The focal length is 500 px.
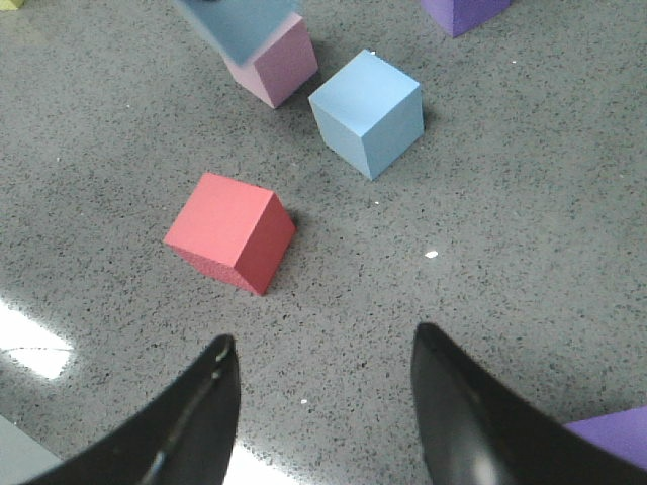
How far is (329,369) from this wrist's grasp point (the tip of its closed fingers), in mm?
239

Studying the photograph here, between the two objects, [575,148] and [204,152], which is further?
[204,152]

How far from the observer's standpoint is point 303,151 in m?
0.436

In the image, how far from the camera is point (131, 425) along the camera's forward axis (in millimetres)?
76

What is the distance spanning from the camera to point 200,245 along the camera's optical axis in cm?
34.4

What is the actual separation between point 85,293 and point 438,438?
399 mm

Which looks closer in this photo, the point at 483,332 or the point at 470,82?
the point at 483,332

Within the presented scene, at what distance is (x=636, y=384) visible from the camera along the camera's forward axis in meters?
0.301

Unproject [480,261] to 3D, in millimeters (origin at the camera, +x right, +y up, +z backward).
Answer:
(114, -22, -356)

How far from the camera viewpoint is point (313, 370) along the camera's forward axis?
34.9 centimetres

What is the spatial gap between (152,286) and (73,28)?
0.370m

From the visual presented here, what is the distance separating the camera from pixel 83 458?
67 millimetres

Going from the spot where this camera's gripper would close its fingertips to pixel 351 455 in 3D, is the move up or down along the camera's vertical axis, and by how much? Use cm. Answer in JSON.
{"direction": "down", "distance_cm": 11.1}

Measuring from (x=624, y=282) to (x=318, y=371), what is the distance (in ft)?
0.691

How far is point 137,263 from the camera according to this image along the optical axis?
42.3 centimetres

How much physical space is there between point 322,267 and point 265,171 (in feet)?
0.356

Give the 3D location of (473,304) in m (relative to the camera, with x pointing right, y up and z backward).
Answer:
(0.105, -0.051, -0.344)

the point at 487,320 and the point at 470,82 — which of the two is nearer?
the point at 487,320

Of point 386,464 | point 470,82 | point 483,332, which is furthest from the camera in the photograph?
point 470,82

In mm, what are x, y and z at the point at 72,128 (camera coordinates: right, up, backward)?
(-255, 105, -515)

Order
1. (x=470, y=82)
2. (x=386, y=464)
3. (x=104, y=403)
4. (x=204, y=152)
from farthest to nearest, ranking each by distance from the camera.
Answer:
(x=204, y=152) > (x=470, y=82) > (x=104, y=403) > (x=386, y=464)

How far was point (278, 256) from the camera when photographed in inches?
15.17

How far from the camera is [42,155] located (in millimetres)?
508

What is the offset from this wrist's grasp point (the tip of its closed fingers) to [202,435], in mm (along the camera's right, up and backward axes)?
(-20, 2, 42)

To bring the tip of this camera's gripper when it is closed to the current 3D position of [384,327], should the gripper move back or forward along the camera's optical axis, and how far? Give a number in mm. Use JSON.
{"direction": "forward", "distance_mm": 234}

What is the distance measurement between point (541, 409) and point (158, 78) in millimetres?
457

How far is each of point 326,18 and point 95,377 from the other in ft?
1.277
